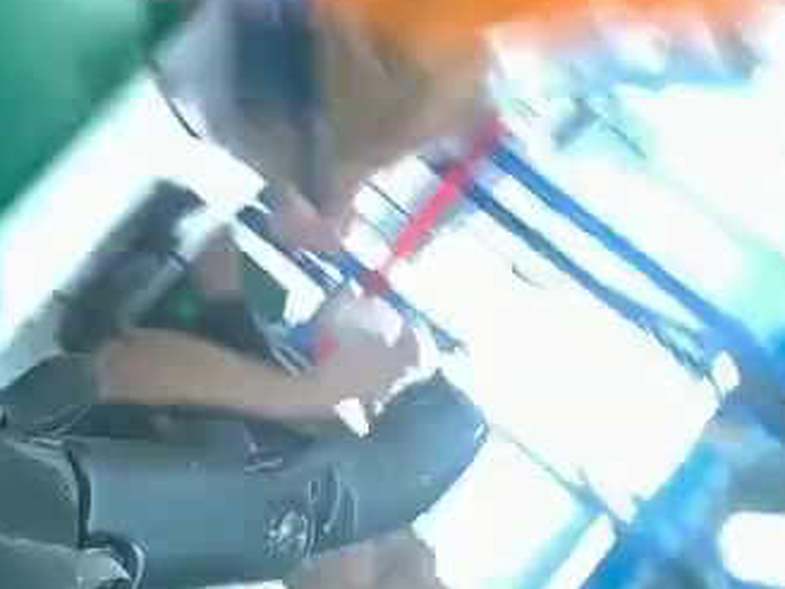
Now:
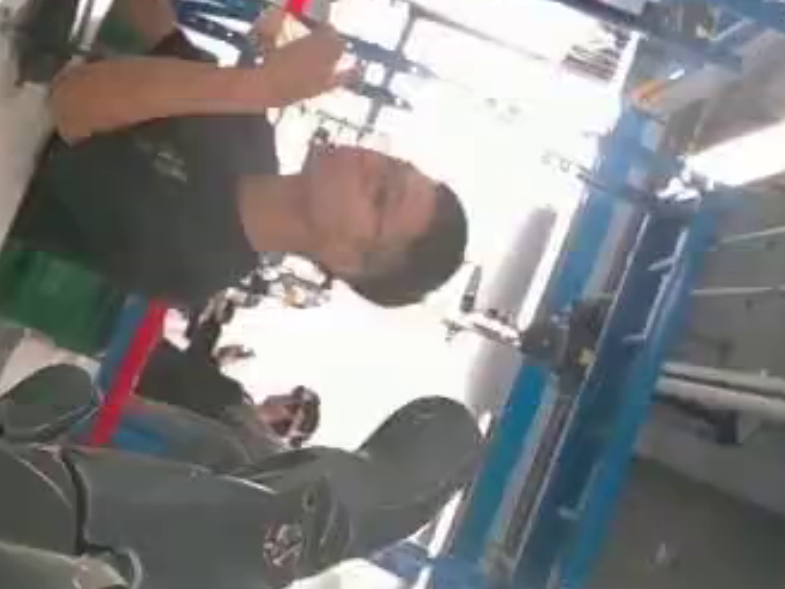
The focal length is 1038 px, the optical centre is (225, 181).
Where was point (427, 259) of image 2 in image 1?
out of view
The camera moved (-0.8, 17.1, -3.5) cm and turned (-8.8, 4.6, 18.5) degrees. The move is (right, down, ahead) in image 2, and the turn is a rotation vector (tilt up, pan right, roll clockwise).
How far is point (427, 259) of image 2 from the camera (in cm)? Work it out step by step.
In image 1: out of view, so can't triangulate
Depth ≈ 132.3 cm
